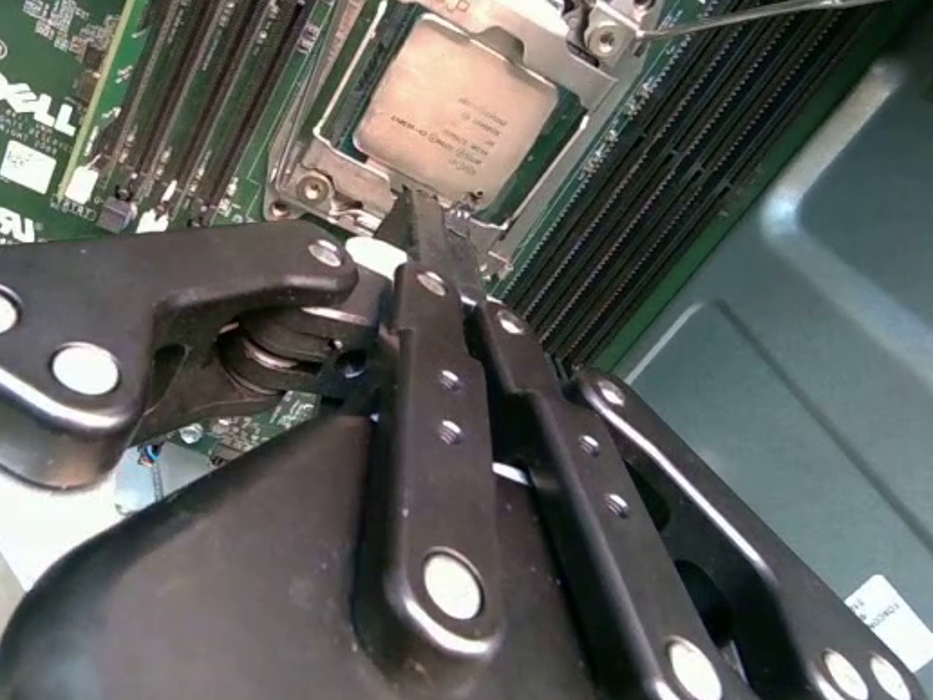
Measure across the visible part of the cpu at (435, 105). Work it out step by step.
Physical size ≈ 4.3 cm
Opposite edges: (383, 74), (523, 158)
Size in the image = √((523 - 383)² + (158 - 74)²) = 163 px
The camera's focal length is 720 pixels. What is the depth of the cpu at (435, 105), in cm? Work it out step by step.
Depth = focal length × physical size / size in the image = 720 × 4.3 / 163 = 19.0 cm
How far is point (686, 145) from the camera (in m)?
0.194
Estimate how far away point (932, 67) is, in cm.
17.5
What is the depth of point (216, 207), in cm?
19.8
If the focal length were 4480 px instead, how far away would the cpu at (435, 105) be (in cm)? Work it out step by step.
Depth = focal length × physical size / size in the image = 4480 × 4.3 / 163 = 118.2 cm
